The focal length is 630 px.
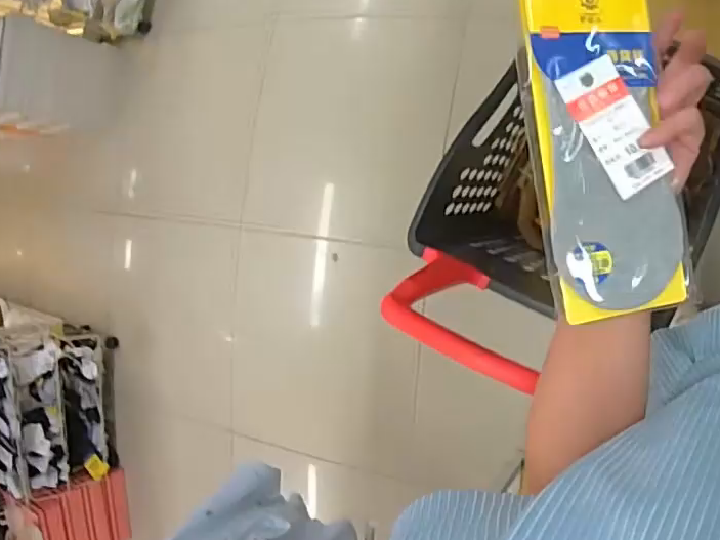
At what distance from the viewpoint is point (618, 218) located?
38.0 centimetres

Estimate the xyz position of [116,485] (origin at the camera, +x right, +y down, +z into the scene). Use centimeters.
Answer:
(-96.5, 73.7, 214.2)

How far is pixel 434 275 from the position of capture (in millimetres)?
830

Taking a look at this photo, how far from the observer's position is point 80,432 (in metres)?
2.028

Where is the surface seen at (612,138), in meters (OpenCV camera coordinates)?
(0.158, -0.088, 0.377)

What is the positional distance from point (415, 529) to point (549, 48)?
1.018ft

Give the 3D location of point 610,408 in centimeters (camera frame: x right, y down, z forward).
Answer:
(17.0, 9.6, 40.2)

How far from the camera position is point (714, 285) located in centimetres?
123.7

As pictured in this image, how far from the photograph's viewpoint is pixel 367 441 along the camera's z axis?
5.864 ft

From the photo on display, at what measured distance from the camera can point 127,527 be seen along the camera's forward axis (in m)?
2.105

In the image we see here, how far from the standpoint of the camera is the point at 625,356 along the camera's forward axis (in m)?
0.404

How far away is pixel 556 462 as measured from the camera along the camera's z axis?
0.409 m

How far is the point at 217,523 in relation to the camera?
851 mm
